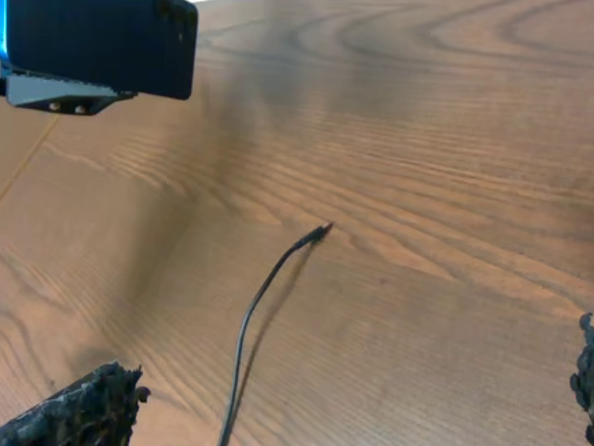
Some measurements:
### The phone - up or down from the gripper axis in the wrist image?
up

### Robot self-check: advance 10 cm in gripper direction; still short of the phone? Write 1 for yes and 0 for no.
1

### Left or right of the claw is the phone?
left

